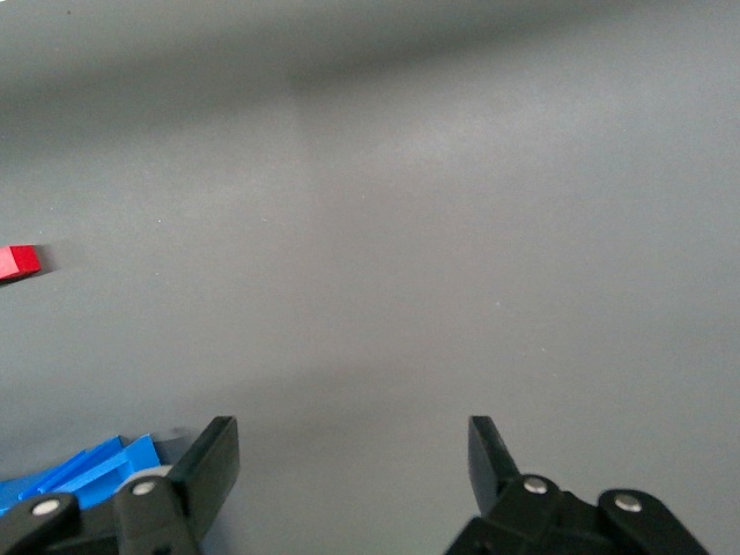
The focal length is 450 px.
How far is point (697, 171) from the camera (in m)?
0.549
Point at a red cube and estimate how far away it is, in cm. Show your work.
Location: (20, 261)
Opposite edges: (14, 245), (22, 278)
Apparent span = sqrt((22 - 14)**2 + (278 - 245)**2) = 34 px
Physical span ~ 4.3 cm
Depth = focal length * physical span / apparent span = 450 * 4.3 / 34 = 56.9 cm
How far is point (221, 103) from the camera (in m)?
0.562
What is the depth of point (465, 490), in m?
0.619
